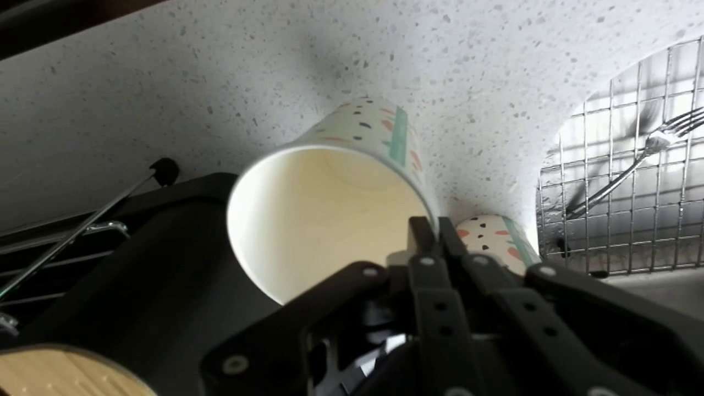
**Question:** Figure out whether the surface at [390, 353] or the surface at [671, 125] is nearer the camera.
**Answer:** The surface at [390, 353].

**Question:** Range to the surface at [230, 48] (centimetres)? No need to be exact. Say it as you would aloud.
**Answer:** Twenty-six centimetres.

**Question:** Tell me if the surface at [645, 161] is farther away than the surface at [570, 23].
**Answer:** Yes.

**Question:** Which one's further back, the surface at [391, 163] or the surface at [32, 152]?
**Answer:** The surface at [32, 152].

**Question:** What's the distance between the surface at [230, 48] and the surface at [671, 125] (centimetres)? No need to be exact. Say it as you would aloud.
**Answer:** Forty-six centimetres.

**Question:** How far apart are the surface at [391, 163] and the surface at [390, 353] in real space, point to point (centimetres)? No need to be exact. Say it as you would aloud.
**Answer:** Seven centimetres.

